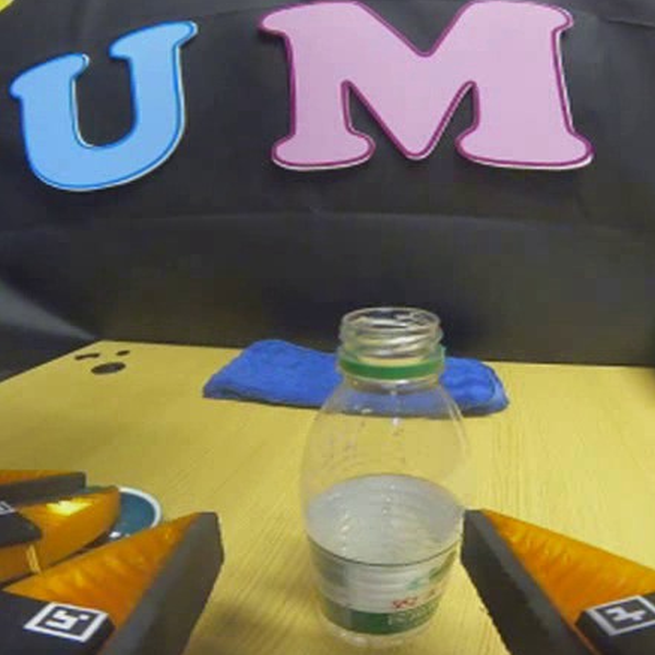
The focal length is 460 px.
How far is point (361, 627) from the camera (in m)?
0.183
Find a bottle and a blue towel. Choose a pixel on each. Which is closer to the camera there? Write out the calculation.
Bottle: pixel (383, 467), depth ≈ 15.1 cm
Blue towel: pixel (283, 373), depth ≈ 53.3 cm
Depths: 15.1 < 53.3
Closer to the camera: bottle
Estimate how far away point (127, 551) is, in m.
0.112
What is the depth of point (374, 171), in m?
0.478
